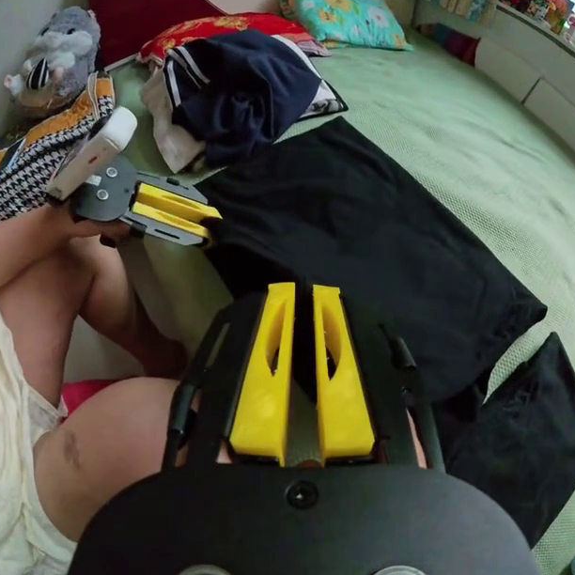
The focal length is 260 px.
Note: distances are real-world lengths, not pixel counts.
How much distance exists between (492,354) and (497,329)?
42 millimetres

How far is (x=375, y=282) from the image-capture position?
34.2cm

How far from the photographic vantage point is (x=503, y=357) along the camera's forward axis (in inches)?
11.46

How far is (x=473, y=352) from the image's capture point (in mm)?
283

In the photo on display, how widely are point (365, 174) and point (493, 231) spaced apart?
0.273m

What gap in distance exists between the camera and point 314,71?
483mm

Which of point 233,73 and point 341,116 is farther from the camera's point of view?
point 341,116

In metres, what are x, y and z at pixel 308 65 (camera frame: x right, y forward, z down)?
(0.037, 0.479, -0.514)

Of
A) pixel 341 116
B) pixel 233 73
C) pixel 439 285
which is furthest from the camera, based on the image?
pixel 341 116

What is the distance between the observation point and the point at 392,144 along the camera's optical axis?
48.3 cm

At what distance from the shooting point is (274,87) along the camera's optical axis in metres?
0.441

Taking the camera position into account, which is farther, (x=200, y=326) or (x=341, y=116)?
(x=341, y=116)

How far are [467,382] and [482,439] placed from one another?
7.7 cm

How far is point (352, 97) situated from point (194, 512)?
78.7 centimetres

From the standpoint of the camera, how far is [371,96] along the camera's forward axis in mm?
585

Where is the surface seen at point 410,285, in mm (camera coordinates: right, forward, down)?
(170, 338, -4)

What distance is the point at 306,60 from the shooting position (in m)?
0.479

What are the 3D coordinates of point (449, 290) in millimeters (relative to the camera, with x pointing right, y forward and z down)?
(232, 330, 4)

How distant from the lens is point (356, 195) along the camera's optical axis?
0.413m

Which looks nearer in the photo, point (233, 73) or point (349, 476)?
point (349, 476)

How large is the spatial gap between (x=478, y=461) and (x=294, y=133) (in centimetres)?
63.1

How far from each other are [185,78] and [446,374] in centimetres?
70.3

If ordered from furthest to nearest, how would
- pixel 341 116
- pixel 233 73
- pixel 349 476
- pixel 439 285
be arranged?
pixel 341 116 > pixel 233 73 > pixel 439 285 > pixel 349 476
